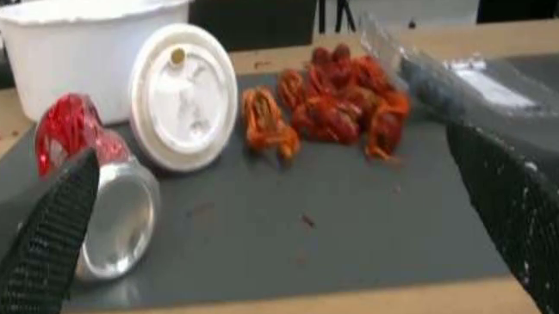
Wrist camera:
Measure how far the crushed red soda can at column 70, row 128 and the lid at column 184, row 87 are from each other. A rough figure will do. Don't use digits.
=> three inches
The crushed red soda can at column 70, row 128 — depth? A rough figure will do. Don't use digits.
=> eleven inches
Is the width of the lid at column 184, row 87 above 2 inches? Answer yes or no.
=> yes
